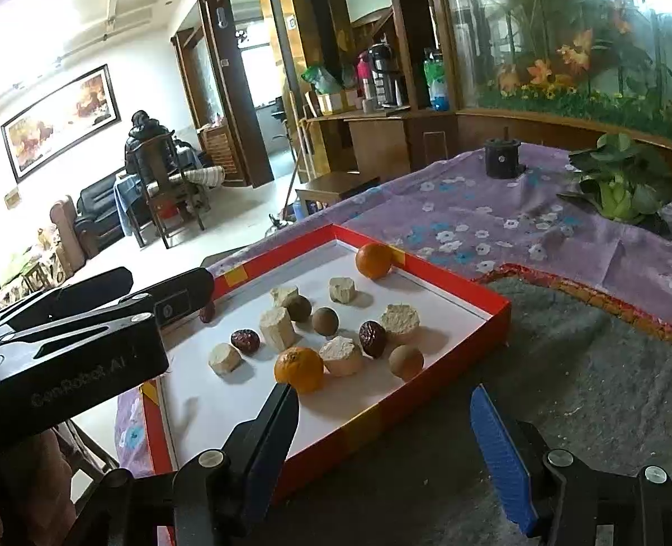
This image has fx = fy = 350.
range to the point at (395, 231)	0.44 metres
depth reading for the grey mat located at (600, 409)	0.16 metres
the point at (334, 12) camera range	1.82 metres
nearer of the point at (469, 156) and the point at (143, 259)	the point at (469, 156)
